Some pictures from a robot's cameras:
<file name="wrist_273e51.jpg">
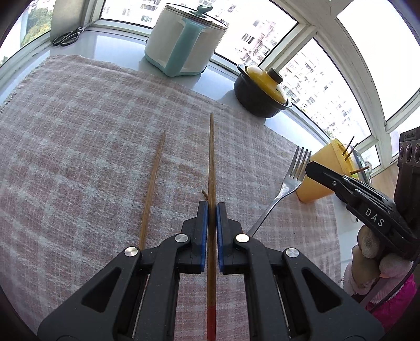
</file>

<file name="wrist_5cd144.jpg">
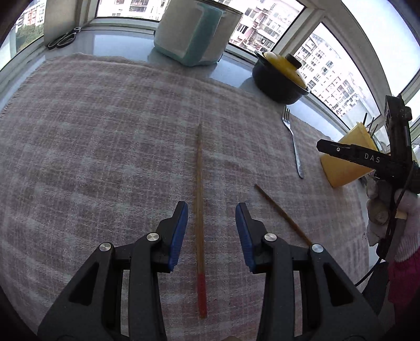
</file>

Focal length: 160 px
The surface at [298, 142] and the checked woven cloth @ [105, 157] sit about 35 centimetres from each other.
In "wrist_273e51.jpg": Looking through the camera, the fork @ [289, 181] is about 17 centimetres away.
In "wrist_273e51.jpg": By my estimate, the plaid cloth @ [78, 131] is 17 centimetres from the camera.
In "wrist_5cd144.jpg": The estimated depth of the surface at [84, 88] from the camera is 16 centimetres.
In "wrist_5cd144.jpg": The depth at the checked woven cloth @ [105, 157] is 14 centimetres.
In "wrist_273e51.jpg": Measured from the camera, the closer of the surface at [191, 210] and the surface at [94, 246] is the surface at [94, 246].
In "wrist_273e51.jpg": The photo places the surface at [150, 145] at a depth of 22 centimetres.
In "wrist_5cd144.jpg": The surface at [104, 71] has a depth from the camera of 19 centimetres.
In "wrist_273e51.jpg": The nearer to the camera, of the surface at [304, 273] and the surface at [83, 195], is the surface at [304, 273].
